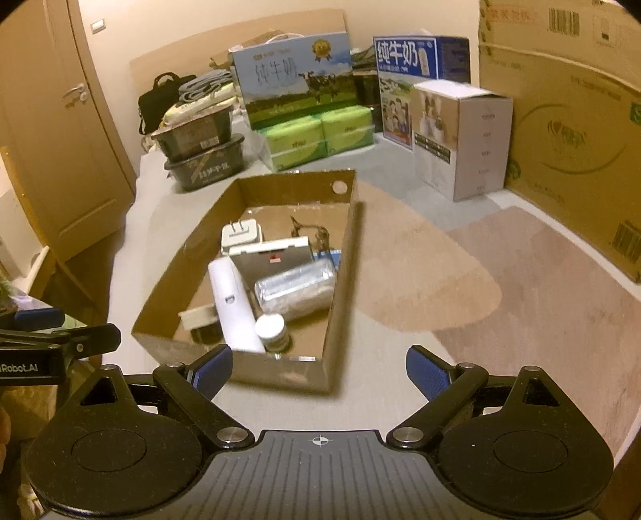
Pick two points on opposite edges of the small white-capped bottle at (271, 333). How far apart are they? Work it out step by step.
True span ≈ 3.0 cm
Opposite edges: (260, 340), (287, 326)
Span in pixels = √((287 - 260)² + (340 - 326)²) = 30 px
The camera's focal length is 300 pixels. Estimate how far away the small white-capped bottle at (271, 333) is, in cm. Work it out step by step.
Distance from the camera = focal length × true span / span in pixels = 300 × 3.0 / 30 = 30.0 cm
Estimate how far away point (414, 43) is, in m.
0.439
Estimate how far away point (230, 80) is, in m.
1.079
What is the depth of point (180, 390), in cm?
7.4
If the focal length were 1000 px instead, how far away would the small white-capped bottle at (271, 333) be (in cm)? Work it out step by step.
Distance from the camera = focal length × true span / span in pixels = 1000 × 3.0 / 30 = 100.0 cm
